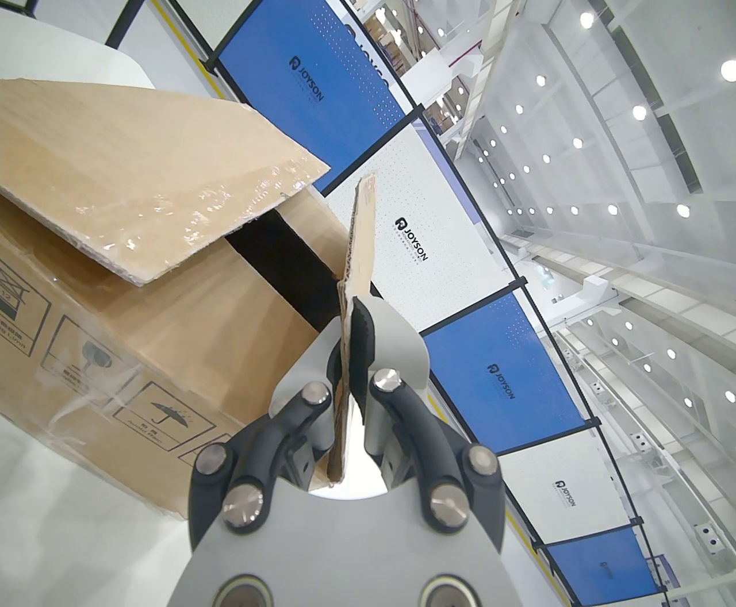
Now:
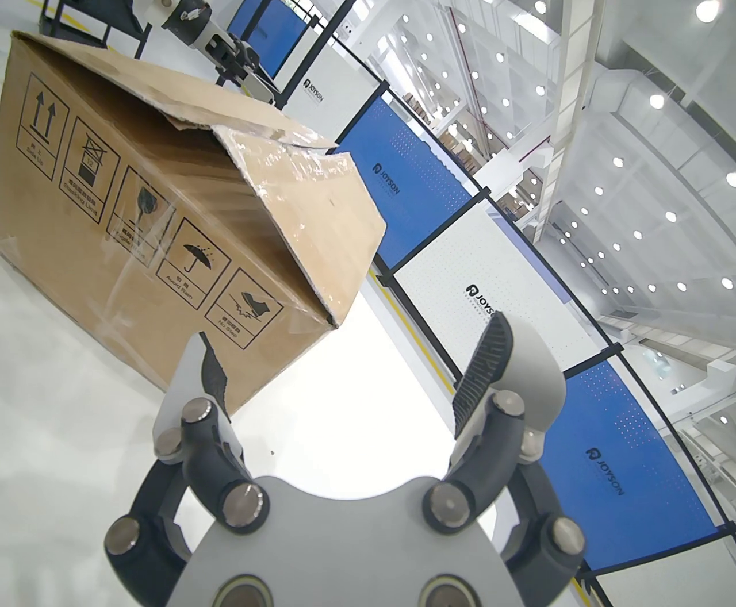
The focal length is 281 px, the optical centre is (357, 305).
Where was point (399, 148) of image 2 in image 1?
[318, 38]
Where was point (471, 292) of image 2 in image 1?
[400, 225]
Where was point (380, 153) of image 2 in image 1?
[298, 40]
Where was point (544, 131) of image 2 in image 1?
[476, 34]
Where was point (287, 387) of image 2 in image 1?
hidden
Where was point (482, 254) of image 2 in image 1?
[410, 181]
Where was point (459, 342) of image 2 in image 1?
[385, 271]
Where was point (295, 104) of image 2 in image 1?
out of view
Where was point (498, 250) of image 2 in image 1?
[426, 177]
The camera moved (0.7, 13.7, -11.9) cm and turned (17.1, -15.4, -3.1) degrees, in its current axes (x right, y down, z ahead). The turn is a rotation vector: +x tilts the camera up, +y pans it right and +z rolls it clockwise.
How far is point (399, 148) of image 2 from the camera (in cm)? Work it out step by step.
In image 1: (318, 38)
Lens distortion: too large to triangulate
Estimated depth: about 258.6 cm
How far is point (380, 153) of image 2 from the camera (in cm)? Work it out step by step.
In image 1: (298, 40)
Lens distortion: too large to triangulate
Estimated depth: about 269.0 cm
